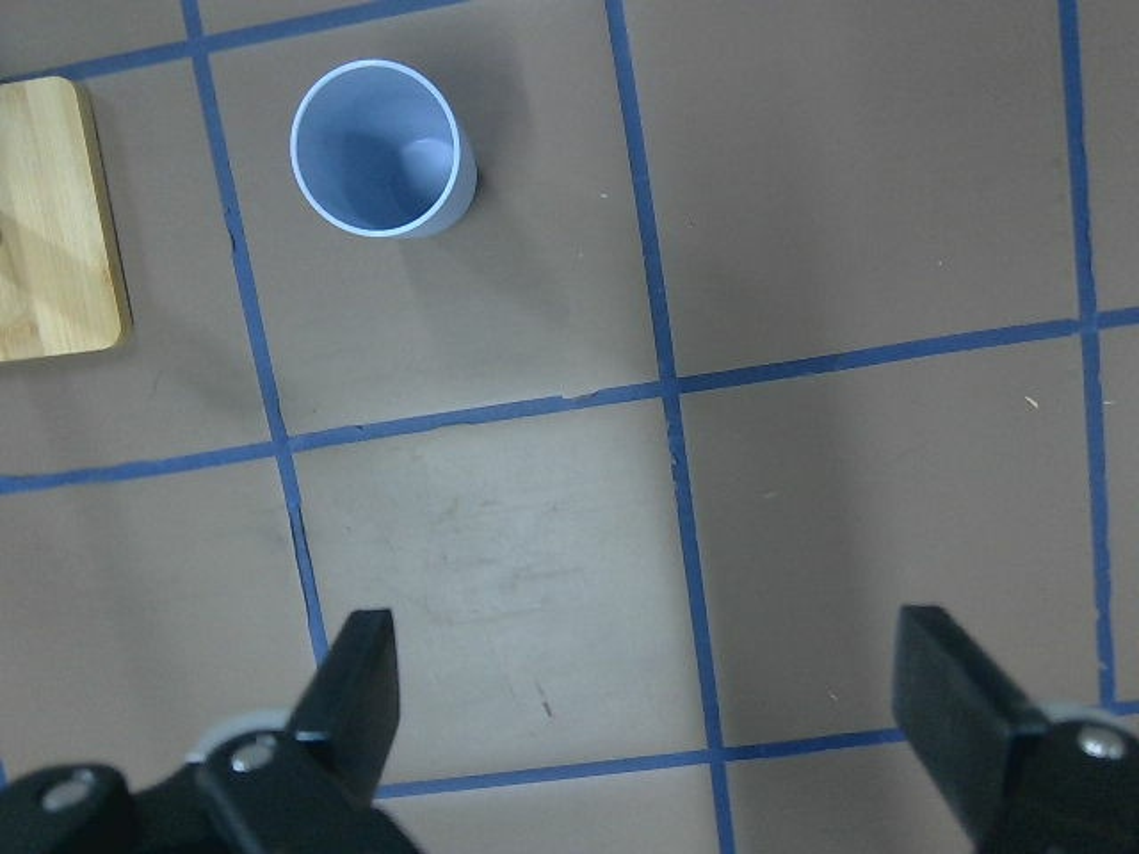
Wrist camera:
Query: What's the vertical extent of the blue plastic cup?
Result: 9.6 centimeters
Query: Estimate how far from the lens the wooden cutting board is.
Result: 49.4 centimeters
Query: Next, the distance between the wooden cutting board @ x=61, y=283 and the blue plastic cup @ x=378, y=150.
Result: 21.2 centimeters
